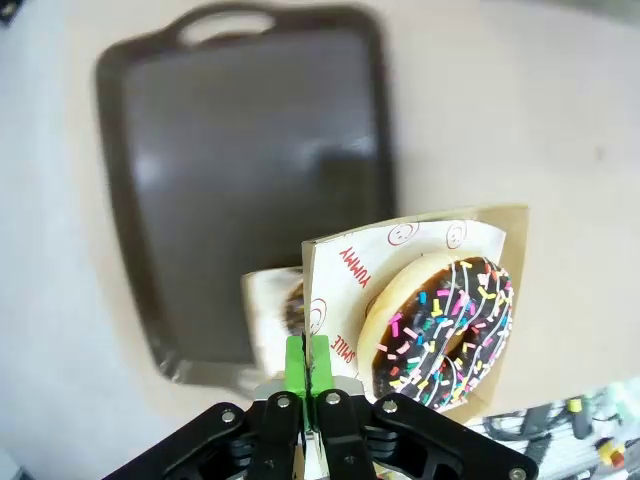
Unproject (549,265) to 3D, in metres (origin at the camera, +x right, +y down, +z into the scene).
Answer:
(0.261, 0.024, 0.353)

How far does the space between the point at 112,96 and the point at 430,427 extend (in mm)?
386

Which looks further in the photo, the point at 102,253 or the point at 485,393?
the point at 102,253

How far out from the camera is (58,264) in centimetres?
38.0

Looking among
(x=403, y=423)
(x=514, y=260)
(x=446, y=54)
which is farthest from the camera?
(x=446, y=54)

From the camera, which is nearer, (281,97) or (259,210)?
(281,97)

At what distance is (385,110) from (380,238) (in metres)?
0.209

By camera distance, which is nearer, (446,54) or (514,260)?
(514,260)

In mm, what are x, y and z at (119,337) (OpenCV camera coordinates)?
(-259, 121, 410)

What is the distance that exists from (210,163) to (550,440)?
0.889m

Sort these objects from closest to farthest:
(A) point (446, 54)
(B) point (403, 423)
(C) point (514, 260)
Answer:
(B) point (403, 423)
(C) point (514, 260)
(A) point (446, 54)

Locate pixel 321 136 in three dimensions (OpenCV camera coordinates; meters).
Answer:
(0.002, -0.098, 0.320)

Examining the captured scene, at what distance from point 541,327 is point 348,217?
27.9 centimetres

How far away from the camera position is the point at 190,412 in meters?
0.445

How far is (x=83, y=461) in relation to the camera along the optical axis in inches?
20.93

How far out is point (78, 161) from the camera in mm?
337

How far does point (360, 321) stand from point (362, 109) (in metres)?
0.221

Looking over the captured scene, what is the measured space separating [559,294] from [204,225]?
0.411 metres

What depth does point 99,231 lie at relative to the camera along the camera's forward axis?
36.3 centimetres

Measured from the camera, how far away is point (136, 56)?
295mm

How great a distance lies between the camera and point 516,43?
28.3 centimetres

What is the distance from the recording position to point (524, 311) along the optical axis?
1.223 feet

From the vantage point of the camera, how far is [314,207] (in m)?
0.341
